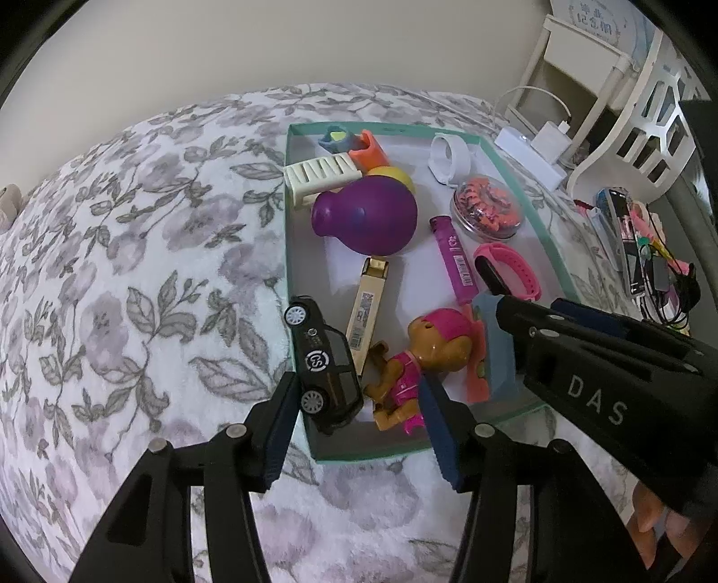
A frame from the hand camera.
[request] For a two-finger grasp, how wide is the purple ball toy (cm)? Just the number.
[reply] 6.8
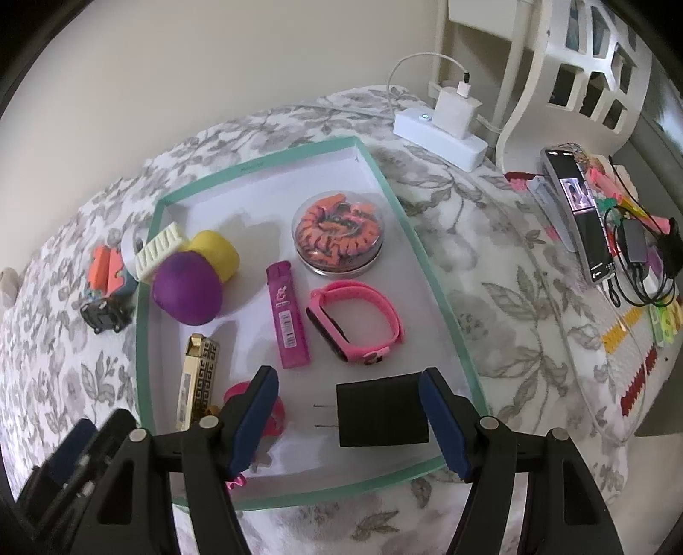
[request] For a two-finger grasp, how wide is the magenta lighter (cm)? Just the number.
[reply] 1.9
